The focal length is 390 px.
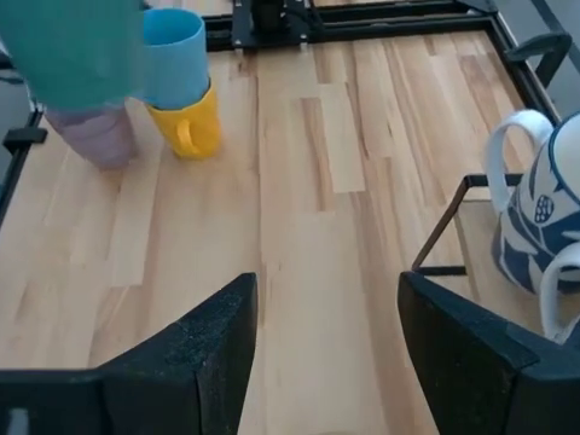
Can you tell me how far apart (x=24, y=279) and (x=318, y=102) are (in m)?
0.452

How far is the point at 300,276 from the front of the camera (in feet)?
1.459

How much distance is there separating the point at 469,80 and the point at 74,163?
1.957ft

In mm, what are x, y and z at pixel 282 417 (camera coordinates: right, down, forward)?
(-8, 191, 371)

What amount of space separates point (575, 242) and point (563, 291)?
57 millimetres

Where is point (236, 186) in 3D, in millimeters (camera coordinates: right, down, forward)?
(-71, -40, 514)

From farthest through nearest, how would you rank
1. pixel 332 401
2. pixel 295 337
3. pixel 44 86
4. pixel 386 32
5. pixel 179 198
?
pixel 386 32 → pixel 179 198 → pixel 295 337 → pixel 332 401 → pixel 44 86

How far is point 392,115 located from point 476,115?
12.1 cm

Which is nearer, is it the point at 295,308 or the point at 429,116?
the point at 295,308

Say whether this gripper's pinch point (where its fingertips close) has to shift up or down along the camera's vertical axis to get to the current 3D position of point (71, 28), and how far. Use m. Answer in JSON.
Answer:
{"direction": "up", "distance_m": 0.128}

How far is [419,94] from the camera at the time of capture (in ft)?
1.923

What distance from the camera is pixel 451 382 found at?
0.256 ft

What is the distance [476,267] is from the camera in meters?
0.284

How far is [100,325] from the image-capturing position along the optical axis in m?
0.426

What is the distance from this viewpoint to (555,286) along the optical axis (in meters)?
0.208

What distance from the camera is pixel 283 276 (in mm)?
446

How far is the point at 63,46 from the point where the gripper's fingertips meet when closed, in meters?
0.226

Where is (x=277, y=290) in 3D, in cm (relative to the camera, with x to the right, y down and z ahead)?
(-1.4, 8.2, 43.7)

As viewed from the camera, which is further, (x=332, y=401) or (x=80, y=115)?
(x=80, y=115)

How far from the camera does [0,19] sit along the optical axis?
221 mm

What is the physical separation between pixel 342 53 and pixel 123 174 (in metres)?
0.393

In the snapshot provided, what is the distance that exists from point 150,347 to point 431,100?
1.957 feet

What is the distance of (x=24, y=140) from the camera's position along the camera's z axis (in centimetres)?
56.8

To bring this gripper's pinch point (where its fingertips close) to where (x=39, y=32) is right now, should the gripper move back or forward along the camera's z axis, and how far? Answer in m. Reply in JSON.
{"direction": "forward", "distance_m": 0.115}

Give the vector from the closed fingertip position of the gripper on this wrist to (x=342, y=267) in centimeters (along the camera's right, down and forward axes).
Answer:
(4.9, 3.8, 33.8)

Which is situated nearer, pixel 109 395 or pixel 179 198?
pixel 109 395

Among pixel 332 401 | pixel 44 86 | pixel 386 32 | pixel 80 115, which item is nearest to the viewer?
pixel 44 86
